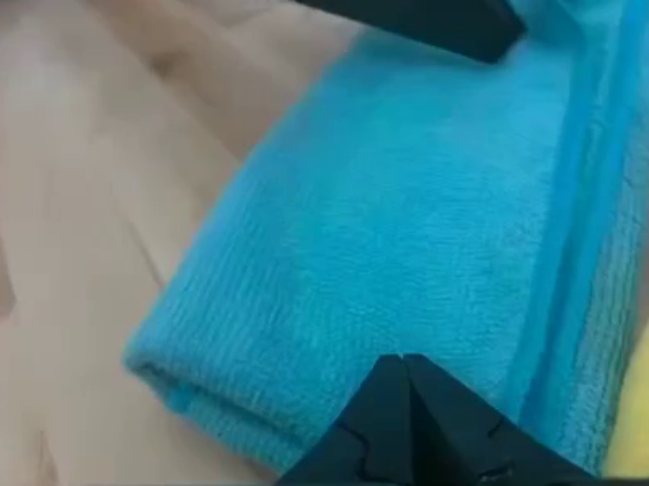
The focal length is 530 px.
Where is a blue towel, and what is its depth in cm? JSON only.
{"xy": [424, 229], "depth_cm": 13.5}
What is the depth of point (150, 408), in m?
0.13
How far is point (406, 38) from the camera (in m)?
0.18
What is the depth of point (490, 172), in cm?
14.3
